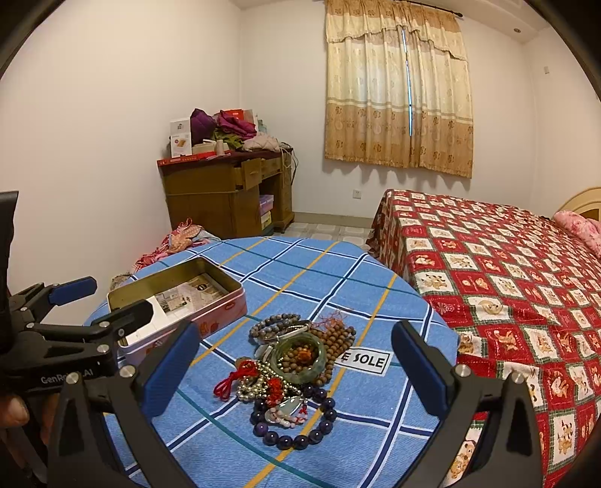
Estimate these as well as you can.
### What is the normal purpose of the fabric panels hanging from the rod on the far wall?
They are normally used to cover a window, blocking light and providing privacy.

### Report the point-to-point distance between the blue plaid tablecloth at x=376, y=420 and the spot at x=234, y=148. (in millimetres) Leave out the unit.
1704

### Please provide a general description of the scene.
The photo shows a bedroom with white walls, in which a gripper is positioned over a cloth-covered surface holding a pile of beaded jewellery and an open box. A bed with a red patterned cover stands to the right. A wooden desk piled with various items stands against the wall in the background.

### What is the distance between the camera and the spot at x=112, y=230 in millimetres? Leave out the unit.
1008

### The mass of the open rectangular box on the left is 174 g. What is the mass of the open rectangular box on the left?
174 g

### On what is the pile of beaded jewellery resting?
The pile of beaded jewellery is resting on a blue plaid cloth.

### Find the depth of the spot at x=394, y=365. (in millimetres) Leave out the unit.
226

### What depth does the camera see the blue plaid tablecloth at x=376, y=420 at in millimetres? Leave out the unit.
167

